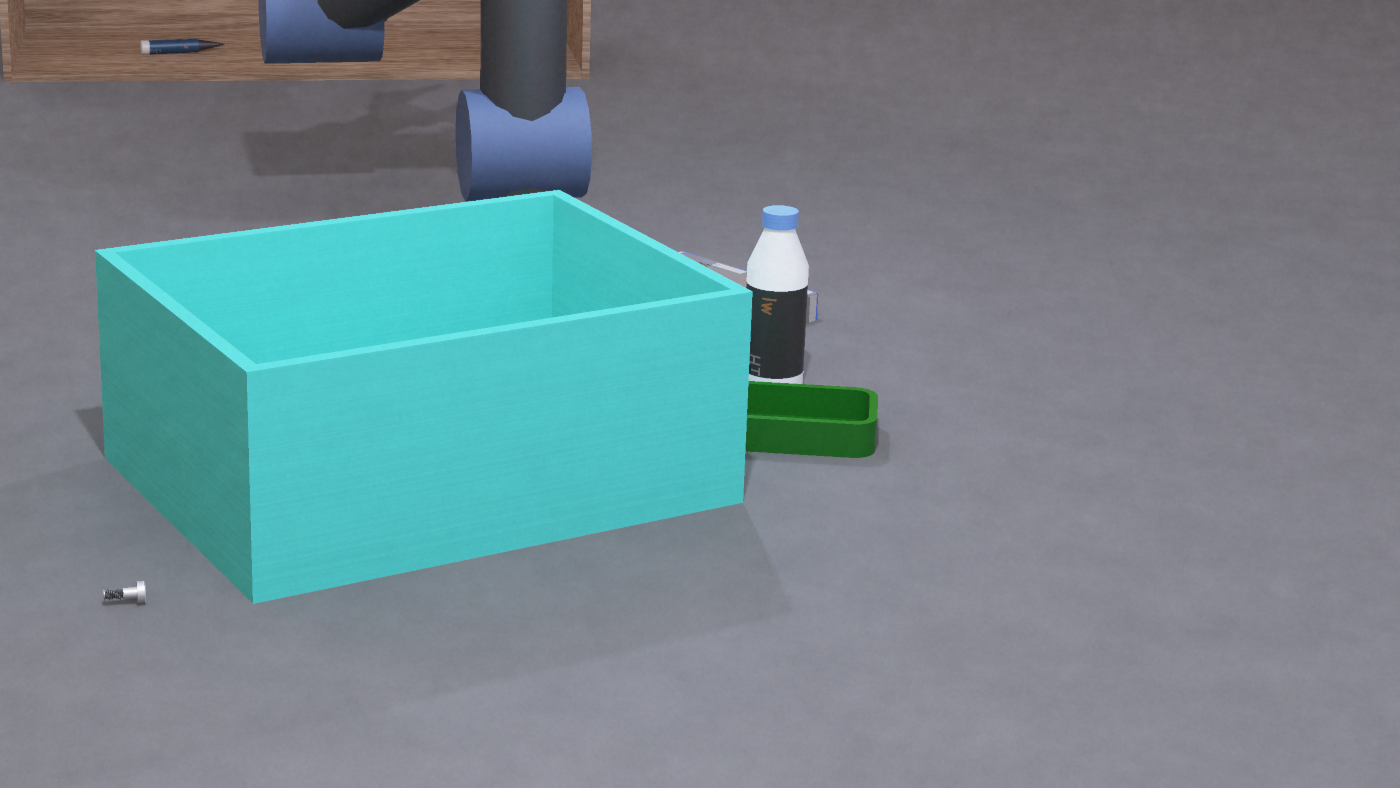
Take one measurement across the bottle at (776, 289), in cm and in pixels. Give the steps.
Real size ~ 15.1 cm
Edge pixels: (772, 381), (780, 205)
Size in pixels = sqrt((780 - 772)**2 + (381 - 205)**2) = 176 px
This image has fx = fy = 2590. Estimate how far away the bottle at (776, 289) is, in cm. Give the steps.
Depth = focal length * real size / size in pixels = 2590 * 15.1 / 176 = 222.2 cm
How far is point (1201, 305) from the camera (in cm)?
248.5
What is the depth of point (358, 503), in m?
1.807
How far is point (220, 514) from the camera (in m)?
1.816
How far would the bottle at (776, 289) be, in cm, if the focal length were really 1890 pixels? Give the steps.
Depth = focal length * real size / size in pixels = 1890 * 15.1 / 176 = 162.2 cm
